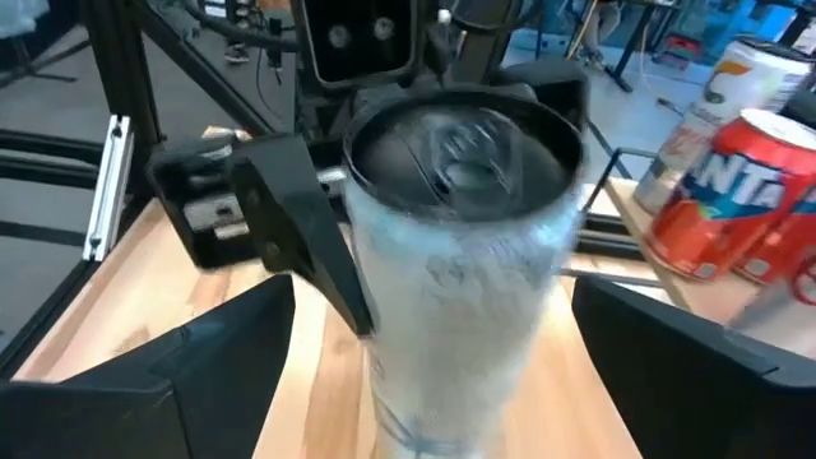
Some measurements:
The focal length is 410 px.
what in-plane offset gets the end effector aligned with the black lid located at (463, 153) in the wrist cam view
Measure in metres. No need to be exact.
Right: 0.00 meters and up: 0.04 meters.
